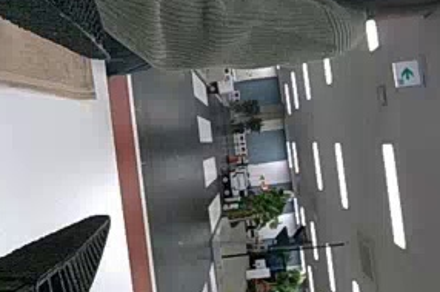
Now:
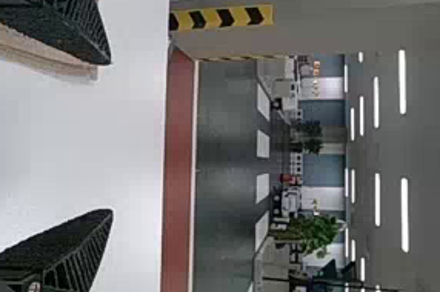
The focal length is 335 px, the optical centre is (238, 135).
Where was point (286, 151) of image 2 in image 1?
[229, 133]
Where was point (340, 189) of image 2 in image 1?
[284, 162]
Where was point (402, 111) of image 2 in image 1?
[328, 82]
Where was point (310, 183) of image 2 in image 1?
[255, 161]
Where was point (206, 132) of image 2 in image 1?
[147, 125]
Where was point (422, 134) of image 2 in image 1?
[347, 101]
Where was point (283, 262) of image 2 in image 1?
[240, 238]
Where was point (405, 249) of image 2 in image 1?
[345, 206]
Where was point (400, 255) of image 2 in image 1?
[342, 213]
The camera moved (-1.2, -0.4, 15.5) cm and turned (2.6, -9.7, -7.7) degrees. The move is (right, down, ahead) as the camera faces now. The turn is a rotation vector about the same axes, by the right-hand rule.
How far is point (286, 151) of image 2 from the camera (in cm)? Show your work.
Match in image 1: (229, 133)
Lens distortion: small
Without the rotation = (229, 133) rotated by (-2.6, 9.7, 7.7) degrees = (285, 151)
Shift in x = 285 − 286 = -1 px, too small to triangulate
Depth by eye ≈ 1117.2 cm
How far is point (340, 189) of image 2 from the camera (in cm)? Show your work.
Match in image 1: (284, 162)
Lens distortion: small
Without the rotation = (284, 162) rotated by (-2.6, 9.7, 7.7) degrees = (339, 189)
Shift in x = 339 − 340 = -1 px, too small to triangulate
Depth by eye ≈ 1079.0 cm
